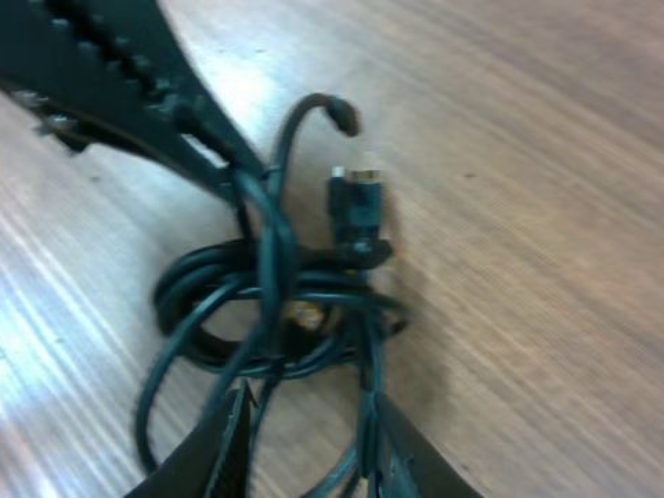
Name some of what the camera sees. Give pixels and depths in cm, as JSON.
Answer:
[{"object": "small black plug", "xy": [356, 195], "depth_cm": 24.6}]

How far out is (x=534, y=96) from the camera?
28.0cm

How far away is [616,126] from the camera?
0.883ft

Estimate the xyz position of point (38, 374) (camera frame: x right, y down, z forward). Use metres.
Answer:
(-0.176, 0.075, 0.258)

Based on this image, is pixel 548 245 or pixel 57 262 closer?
pixel 548 245

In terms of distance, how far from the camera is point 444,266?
0.837 feet

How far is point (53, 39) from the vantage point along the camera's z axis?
9.8 cm

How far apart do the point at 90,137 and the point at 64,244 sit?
0.568ft

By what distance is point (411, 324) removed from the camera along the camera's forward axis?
0.813ft

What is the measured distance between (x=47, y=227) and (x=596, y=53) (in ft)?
1.206

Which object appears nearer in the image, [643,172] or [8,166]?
[643,172]

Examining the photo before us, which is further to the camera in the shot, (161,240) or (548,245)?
(161,240)

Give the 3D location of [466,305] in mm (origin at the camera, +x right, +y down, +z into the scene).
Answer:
(73, 31, 248)

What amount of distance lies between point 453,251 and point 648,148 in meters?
0.127

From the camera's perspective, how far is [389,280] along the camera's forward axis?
256 millimetres

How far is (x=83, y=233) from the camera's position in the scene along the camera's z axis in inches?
11.08

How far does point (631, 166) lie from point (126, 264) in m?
0.304

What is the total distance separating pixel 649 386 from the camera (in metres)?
0.229
